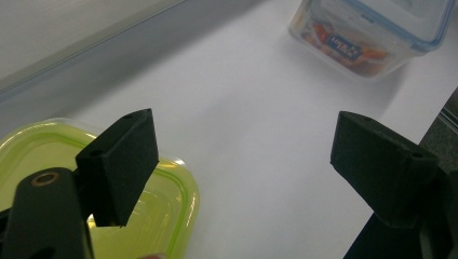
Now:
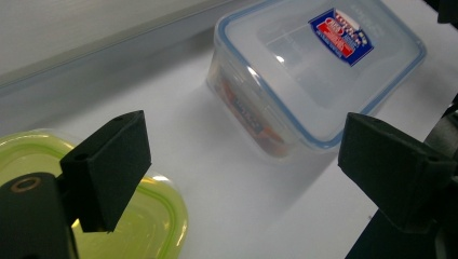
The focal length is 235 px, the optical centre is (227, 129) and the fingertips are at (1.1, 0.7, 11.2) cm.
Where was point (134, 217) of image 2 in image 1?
[149, 197]
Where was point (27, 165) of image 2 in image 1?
[45, 155]
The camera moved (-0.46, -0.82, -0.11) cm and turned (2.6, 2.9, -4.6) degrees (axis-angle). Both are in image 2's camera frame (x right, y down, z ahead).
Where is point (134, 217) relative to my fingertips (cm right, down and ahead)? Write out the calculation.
In image 1: (149, 197)
Lens distortion: small, but there's too little parallax to triangulate reliably
Depth ≈ 15.5 cm
Right of the camera = (x − centre x) × depth / focal length = (134 − 227) × 15.5 / 235 = -6.1 cm
Down from the camera = (y − centre y) × depth / focal length = (217 − 129) × 15.5 / 235 = 5.8 cm
Offset = (right, down, depth) − fingertips = (-6.1, 5.8, 15.5) − (1.1, 0.7, 11.2) = (-7.2, 5.1, 4.3) cm
Between the fingers? no
